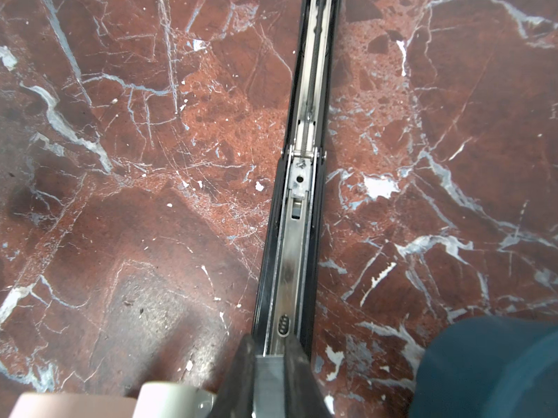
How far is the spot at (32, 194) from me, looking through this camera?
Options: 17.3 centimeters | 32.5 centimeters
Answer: 17.3 centimeters
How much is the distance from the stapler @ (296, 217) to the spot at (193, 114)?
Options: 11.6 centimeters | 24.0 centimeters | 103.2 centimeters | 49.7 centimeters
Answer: 11.6 centimeters
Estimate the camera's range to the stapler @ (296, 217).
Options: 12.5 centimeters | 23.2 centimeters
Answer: 12.5 centimeters
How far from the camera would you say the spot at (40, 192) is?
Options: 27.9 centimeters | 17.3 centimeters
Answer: 17.3 centimeters
